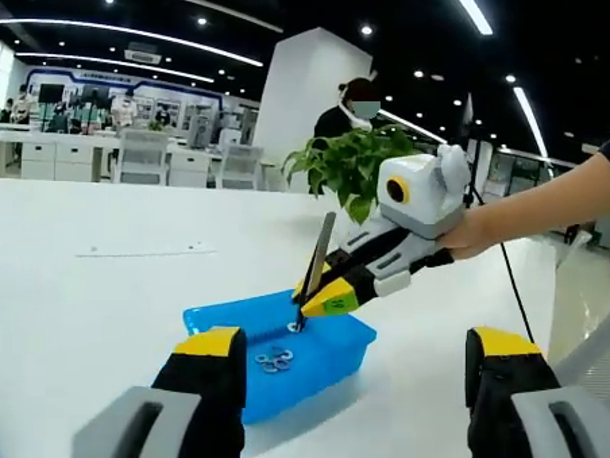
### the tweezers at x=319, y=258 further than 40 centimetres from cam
No.

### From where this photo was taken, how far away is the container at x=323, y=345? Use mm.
326 millimetres.

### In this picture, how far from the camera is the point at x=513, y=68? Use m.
2.636 metres.

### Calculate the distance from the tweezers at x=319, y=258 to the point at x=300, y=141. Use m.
3.217 metres.

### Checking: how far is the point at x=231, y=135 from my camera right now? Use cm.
361.7 centimetres.

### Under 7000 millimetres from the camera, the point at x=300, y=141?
Yes.

